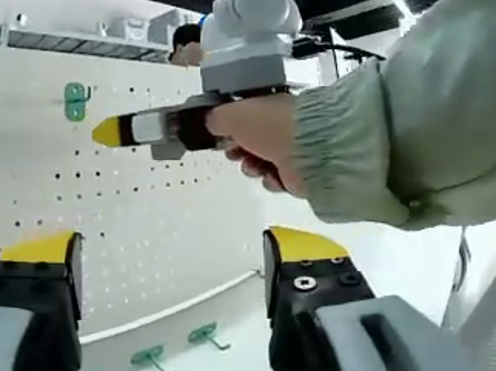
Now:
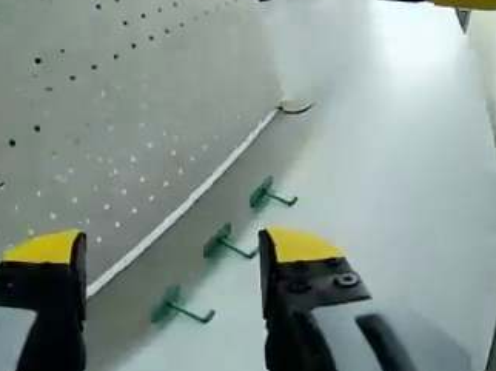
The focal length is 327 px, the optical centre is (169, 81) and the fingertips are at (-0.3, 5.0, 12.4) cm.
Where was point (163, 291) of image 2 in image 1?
out of view
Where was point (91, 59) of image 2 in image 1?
[99, 187]
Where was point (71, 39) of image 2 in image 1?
[88, 168]
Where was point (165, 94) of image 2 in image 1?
[151, 232]
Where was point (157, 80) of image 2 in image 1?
[148, 219]
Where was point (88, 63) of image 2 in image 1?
[95, 190]
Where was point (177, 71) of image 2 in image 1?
[168, 217]
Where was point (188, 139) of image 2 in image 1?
[159, 274]
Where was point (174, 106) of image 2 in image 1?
[156, 244]
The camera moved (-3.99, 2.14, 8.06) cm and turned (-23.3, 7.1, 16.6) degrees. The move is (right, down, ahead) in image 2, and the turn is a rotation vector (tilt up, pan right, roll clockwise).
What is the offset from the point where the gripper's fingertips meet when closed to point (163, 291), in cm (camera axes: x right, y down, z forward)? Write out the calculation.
Match in image 1: out of view, so can't triangulate
Depth ≈ 26.1 cm
Right of the camera ≈ -0.6 cm
Down from the camera ≈ 19.8 cm
From the fingertips = (right, down, depth) − fingertips = (-0.6, 19.8, 26.1) − (-0.3, 5.0, 12.4) = (-0.3, 14.8, 13.7) cm
Between the fingers? no
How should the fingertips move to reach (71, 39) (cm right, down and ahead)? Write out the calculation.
Match in image 1: (88, 168)
Lens distortion: too large to triangulate
Depth ≈ 28.4 cm
Right of the camera ≈ -8.9 cm
Down from the camera ≈ -3.8 cm
From the fingertips = (right, down, depth) − fingertips = (-8.9, -3.8, 28.4) − (-0.3, 5.0, 12.4) = (-8.6, -8.8, 16.0) cm
Between the fingers? no
